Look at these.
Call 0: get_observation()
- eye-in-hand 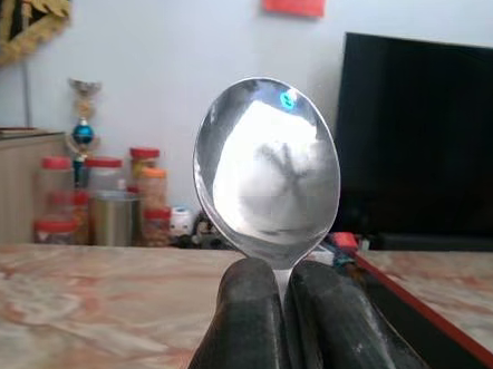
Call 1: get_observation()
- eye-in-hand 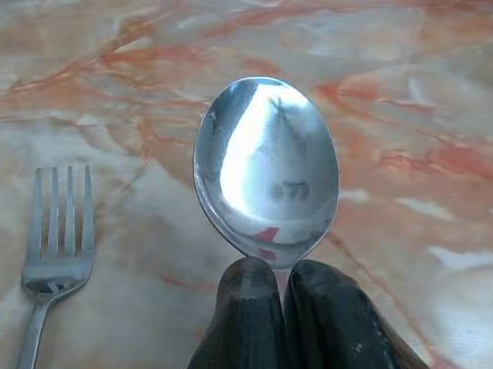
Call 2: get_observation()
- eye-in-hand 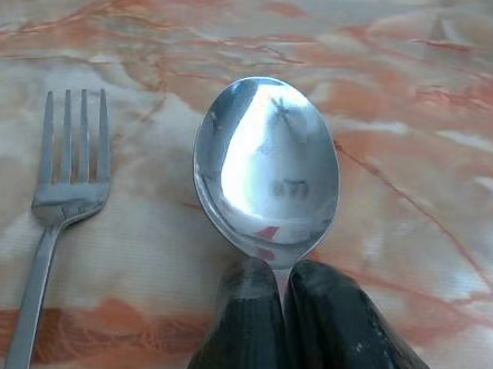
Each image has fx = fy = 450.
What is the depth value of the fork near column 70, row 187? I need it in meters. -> 0.143
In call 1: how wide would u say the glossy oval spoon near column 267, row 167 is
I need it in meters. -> 0.048
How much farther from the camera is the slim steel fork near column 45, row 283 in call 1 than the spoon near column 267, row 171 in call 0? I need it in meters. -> 0.028
